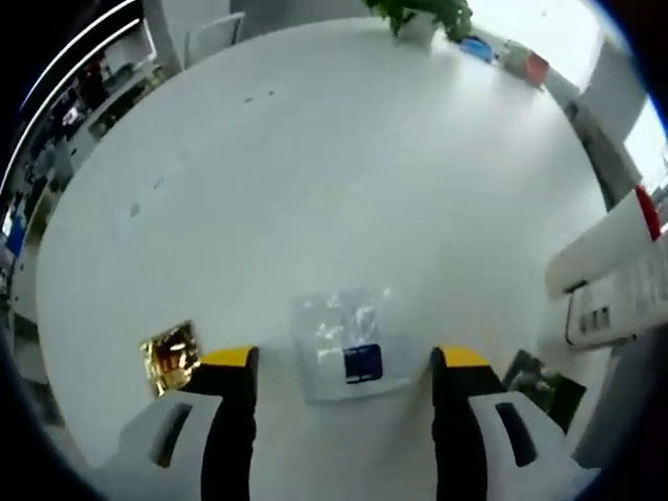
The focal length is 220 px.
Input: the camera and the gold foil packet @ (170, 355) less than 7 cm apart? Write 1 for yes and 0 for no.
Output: 0
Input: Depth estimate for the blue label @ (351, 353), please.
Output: about 12.1 cm
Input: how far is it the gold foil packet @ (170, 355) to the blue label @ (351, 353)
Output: about 13.2 cm
